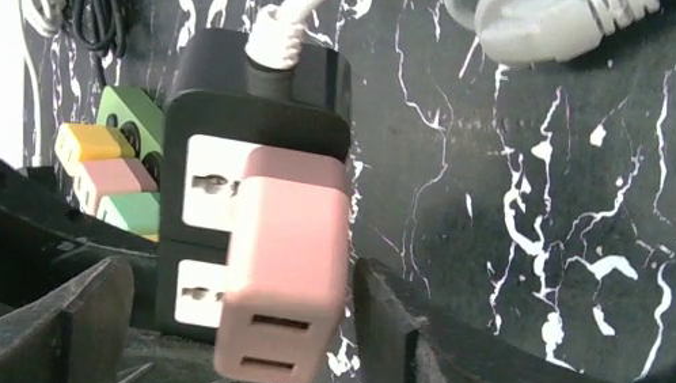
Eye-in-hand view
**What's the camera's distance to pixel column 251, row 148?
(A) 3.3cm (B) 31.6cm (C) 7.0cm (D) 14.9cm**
(D) 14.9cm

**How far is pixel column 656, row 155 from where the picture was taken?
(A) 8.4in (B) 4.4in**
(A) 8.4in

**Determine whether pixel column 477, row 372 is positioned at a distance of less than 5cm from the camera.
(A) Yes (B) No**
(B) No

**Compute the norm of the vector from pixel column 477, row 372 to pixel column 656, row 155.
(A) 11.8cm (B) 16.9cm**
(B) 16.9cm

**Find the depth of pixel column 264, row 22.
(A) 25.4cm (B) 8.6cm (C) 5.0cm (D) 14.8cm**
(D) 14.8cm

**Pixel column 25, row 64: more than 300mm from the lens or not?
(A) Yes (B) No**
(A) Yes

